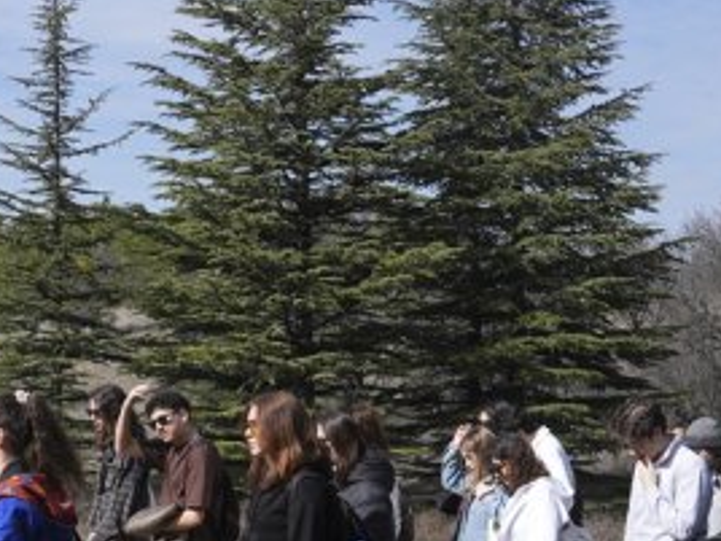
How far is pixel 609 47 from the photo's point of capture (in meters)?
31.4

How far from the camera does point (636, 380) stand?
3001 cm

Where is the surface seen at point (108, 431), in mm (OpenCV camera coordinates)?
(-1631, 1046, 9226)

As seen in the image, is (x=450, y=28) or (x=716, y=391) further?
(x=716, y=391)

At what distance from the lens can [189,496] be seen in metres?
8.30

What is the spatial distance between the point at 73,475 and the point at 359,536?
2209 millimetres

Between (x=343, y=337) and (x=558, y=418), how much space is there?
473 centimetres

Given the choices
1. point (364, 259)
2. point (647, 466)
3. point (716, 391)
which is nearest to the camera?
point (647, 466)

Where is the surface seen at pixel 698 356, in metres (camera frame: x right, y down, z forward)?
(8.30, 2.20, 37.52)

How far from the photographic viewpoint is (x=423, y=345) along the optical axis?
28.2 m

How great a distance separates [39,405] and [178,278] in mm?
18340

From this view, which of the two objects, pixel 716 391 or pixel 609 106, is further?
pixel 716 391

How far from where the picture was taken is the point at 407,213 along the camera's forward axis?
2737 centimetres

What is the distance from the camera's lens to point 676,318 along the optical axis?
38624mm

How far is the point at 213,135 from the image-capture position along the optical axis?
25.8 m

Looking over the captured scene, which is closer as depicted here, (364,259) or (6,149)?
(364,259)

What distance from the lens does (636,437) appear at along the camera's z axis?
8.72m

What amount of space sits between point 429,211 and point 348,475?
1910cm

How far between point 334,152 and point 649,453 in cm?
1767

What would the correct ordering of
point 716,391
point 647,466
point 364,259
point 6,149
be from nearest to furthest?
point 647,466, point 364,259, point 6,149, point 716,391

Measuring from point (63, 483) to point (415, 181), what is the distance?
2221 cm

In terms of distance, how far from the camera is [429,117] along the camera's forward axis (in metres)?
29.0

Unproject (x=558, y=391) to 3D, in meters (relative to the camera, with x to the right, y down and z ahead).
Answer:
(4.01, 2.52, 30.49)
